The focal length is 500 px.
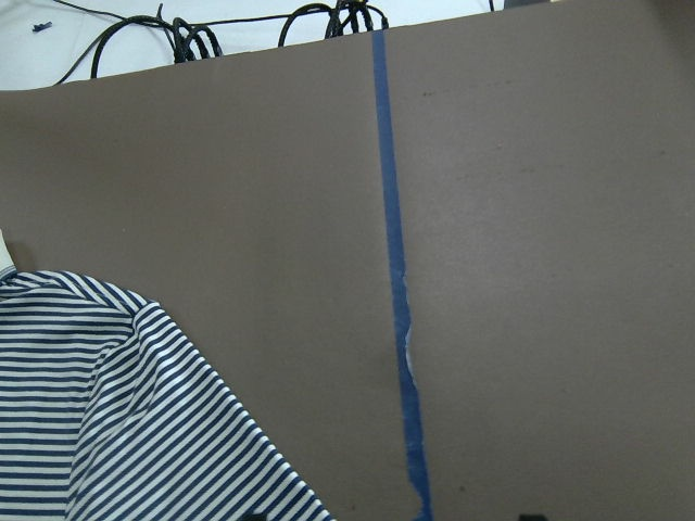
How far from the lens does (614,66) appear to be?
35.6 cm

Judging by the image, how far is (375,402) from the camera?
10.88 inches

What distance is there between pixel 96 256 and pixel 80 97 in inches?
6.64

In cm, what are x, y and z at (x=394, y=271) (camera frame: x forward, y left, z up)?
(31.1, -2.8, -0.8)

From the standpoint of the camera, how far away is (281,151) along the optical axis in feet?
1.213

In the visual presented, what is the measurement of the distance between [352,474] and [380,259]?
4.95 inches

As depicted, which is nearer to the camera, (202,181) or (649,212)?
(649,212)

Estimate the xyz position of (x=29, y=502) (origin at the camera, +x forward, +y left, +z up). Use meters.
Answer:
(0.279, 0.178, -0.136)

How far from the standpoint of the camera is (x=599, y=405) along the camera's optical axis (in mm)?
257

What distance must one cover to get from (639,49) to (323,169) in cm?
24.3

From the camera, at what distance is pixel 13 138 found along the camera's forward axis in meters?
0.422

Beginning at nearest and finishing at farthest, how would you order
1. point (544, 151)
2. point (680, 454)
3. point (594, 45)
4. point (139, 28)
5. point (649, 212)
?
point (680, 454) → point (649, 212) → point (544, 151) → point (594, 45) → point (139, 28)

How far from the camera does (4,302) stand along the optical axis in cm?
33.0

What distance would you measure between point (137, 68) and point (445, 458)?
57.3 cm

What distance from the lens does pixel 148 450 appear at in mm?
281

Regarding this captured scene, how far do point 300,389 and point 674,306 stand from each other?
0.695ft

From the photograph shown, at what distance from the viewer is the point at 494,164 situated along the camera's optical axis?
33.5 centimetres

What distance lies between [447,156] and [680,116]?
153 millimetres

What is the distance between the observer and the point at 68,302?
1.076 ft

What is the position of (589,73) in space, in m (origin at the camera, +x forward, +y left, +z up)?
(0.357, -0.171, 0.132)

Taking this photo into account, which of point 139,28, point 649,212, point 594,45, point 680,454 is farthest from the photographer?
point 139,28

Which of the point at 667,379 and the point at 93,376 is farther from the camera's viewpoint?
the point at 93,376

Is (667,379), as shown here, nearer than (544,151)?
Yes
